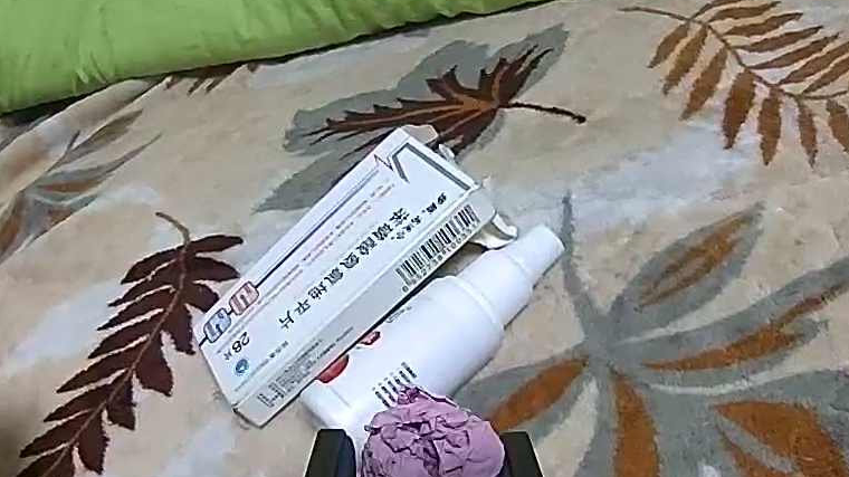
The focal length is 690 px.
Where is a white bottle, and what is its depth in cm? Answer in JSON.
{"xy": [442, 335], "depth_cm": 19.8}
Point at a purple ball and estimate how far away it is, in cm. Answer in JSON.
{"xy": [430, 460], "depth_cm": 11.2}
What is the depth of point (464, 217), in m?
0.226
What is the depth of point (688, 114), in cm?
26.8
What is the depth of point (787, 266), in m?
0.200
